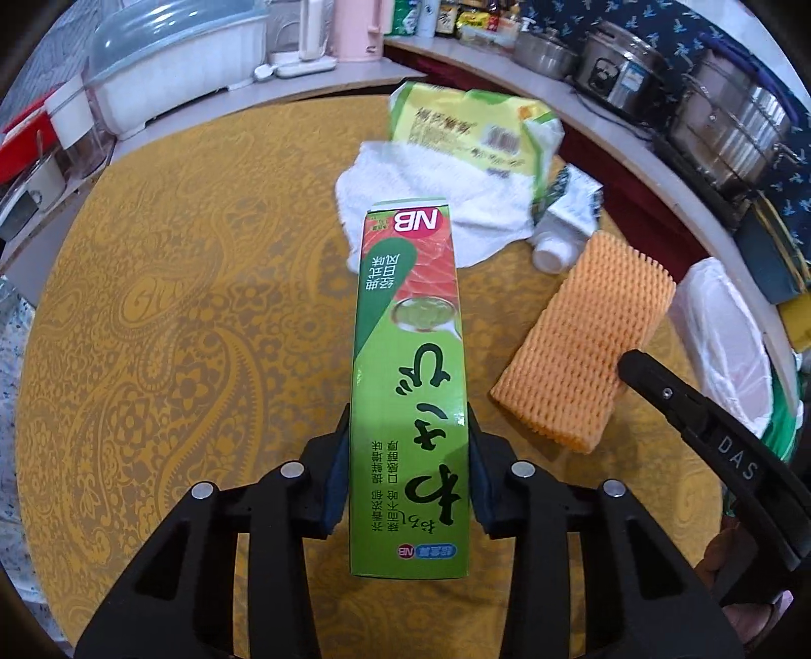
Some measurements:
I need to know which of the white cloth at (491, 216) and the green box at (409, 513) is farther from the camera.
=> The white cloth, it's more distant.
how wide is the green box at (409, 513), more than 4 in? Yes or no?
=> no
